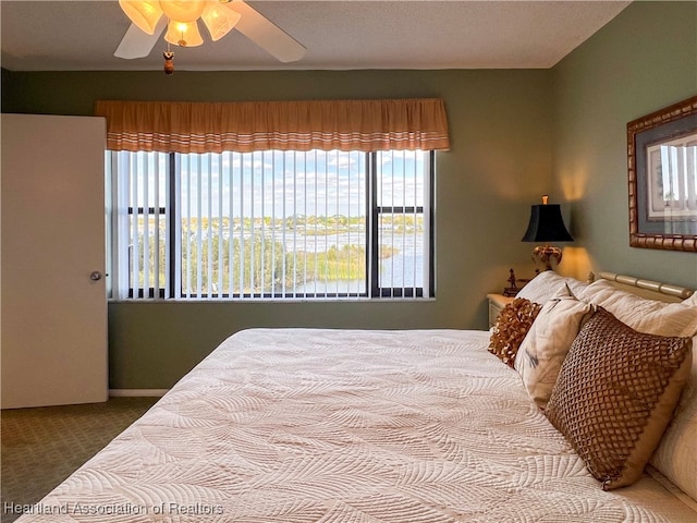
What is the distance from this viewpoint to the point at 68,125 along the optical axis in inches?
143

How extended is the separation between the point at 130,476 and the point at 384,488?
584 mm

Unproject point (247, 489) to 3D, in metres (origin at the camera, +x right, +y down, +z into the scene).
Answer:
(-0.22, 0.50, 1.15)

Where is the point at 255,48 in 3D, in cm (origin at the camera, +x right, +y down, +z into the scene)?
(-60, -138, 338)

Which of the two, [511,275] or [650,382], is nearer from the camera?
[650,382]

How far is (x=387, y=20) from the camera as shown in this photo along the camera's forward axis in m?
2.95

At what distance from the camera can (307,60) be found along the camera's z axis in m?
3.63

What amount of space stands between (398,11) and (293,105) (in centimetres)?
117

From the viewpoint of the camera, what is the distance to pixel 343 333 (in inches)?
105

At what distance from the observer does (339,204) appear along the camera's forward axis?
3.87 m

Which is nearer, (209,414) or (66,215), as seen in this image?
(209,414)

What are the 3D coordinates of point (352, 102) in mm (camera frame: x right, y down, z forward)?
(28, -1144, 3766)

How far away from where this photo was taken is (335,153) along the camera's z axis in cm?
385

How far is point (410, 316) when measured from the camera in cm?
389

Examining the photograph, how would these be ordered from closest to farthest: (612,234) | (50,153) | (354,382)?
(354,382)
(612,234)
(50,153)

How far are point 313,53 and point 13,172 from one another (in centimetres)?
221

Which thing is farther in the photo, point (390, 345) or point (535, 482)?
point (390, 345)

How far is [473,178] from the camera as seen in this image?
12.6 feet

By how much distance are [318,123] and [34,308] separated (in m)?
2.39

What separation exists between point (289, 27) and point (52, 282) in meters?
2.37

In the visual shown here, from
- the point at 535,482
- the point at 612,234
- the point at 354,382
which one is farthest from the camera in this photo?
the point at 612,234

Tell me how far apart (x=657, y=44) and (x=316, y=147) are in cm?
214

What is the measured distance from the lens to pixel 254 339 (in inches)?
102
